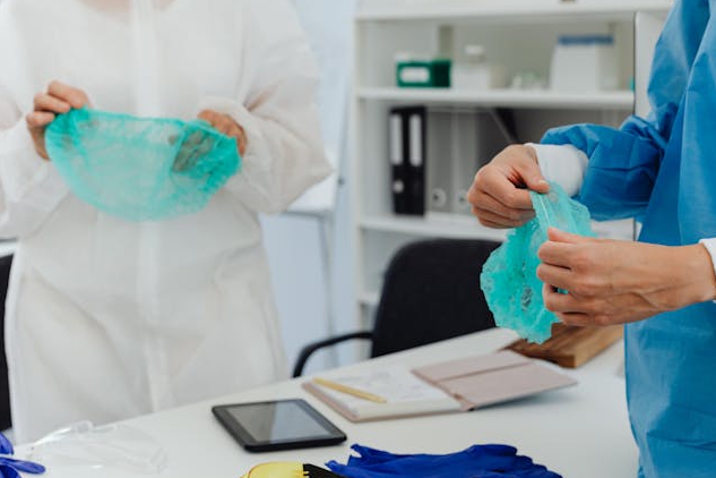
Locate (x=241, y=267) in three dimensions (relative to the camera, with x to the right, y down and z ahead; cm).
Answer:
(-22, 5, 203)

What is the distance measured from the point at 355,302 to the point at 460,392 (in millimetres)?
2014

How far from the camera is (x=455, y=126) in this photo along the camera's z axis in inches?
137

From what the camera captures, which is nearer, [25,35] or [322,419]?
[322,419]

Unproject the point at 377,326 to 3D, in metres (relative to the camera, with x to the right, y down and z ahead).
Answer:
(0.04, 0.20, 2.51)

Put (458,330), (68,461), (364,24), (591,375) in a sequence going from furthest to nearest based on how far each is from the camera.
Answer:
1. (364,24)
2. (458,330)
3. (591,375)
4. (68,461)

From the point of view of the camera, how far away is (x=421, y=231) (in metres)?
3.49

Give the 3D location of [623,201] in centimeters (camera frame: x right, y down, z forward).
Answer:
(33, -5, 135)

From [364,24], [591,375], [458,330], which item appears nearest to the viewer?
[591,375]

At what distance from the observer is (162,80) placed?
196 centimetres

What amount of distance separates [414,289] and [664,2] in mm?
1050

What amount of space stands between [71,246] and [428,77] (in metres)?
1.76

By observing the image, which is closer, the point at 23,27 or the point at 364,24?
the point at 23,27

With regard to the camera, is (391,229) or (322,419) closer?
(322,419)

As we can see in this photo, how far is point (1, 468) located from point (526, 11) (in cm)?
222

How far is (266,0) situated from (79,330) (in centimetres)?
70

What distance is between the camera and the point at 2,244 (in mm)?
3491

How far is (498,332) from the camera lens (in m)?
2.12

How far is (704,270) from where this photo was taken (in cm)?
103

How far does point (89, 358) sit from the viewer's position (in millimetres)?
1953

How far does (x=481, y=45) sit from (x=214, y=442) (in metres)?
2.36

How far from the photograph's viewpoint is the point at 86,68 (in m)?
1.95

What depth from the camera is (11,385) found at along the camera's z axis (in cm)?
202
